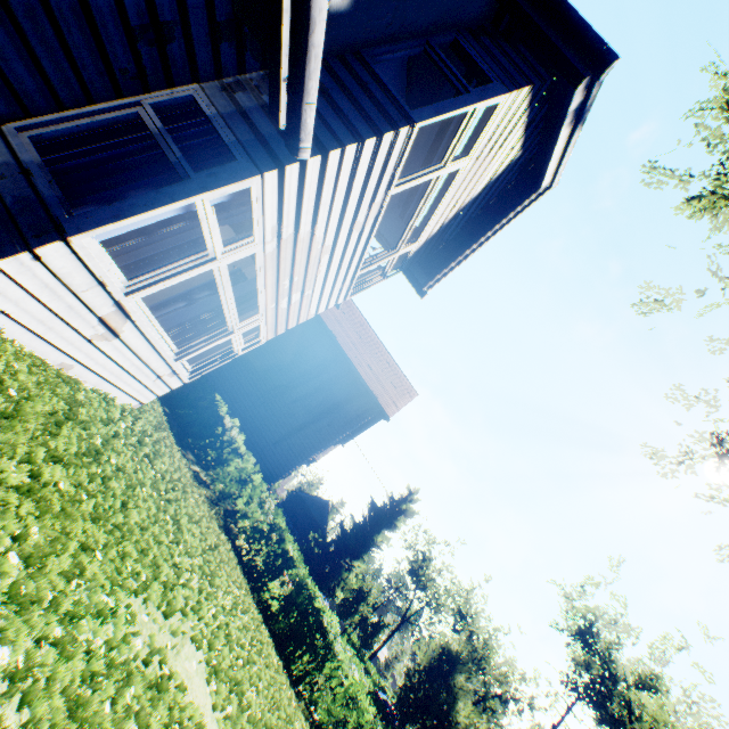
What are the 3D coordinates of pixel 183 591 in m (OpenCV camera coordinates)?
(-2.28, 2.87, 4.61)

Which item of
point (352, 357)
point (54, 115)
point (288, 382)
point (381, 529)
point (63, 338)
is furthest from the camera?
point (381, 529)

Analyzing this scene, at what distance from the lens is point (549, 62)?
482 centimetres

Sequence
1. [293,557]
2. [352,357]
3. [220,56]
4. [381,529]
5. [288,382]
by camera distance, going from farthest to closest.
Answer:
[381,529] > [352,357] > [288,382] > [293,557] > [220,56]

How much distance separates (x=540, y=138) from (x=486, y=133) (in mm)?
1976

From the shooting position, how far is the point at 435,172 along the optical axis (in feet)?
17.2

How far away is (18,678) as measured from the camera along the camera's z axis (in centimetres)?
185

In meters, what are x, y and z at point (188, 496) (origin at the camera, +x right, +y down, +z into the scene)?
(-3.55, 2.65, 7.35)

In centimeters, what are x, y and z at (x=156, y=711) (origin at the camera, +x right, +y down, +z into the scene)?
(-156, 261, 274)

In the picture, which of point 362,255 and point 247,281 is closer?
point 362,255

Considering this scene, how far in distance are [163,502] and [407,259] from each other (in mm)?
6303

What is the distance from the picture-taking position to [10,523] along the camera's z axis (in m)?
2.21

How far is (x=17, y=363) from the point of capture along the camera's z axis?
3.12 metres

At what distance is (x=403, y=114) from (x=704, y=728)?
35478mm

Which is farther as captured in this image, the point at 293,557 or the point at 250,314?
the point at 293,557

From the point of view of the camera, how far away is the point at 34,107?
9.53 feet

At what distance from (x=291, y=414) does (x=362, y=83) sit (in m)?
13.0

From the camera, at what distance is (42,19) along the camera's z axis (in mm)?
2520

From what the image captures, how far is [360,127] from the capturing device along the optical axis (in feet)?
12.5

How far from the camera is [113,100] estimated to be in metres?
3.18

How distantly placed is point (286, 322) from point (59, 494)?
456 cm

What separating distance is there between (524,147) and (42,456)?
7792 mm

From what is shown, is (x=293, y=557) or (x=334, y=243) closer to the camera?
(x=334, y=243)
